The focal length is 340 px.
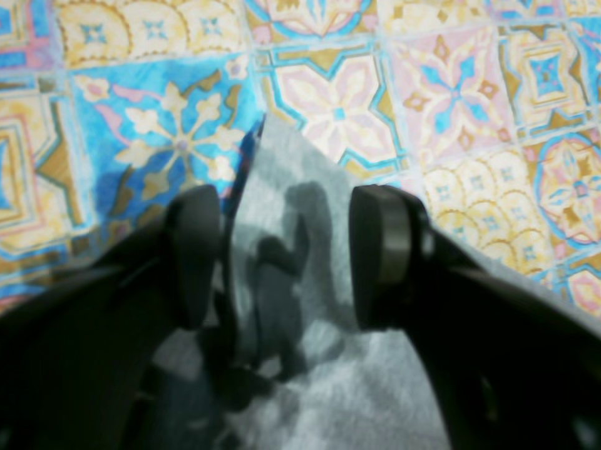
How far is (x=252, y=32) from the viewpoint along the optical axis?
18.9 centimetres

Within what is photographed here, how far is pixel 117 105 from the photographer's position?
163mm

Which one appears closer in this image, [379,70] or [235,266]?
[235,266]

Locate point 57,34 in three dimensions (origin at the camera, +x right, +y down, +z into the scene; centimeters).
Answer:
(-11.5, -9.0, 15.8)

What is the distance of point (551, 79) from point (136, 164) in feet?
0.976

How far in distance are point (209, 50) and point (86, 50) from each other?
58 millimetres

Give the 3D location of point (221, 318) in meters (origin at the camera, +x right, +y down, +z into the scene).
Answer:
(-0.034, 0.041, 0.146)

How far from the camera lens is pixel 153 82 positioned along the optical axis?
0.169 metres

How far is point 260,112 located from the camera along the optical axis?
0.185 m

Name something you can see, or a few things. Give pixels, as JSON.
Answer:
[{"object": "T-shirt", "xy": [289, 188]}]

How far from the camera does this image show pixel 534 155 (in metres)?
0.246

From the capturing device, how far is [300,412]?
0.533 ft

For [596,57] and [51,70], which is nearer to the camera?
[51,70]

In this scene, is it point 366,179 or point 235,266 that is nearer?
point 235,266

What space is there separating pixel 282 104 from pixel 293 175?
52mm

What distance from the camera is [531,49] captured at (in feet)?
0.840

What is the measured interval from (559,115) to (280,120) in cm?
22.0

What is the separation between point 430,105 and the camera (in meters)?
0.221
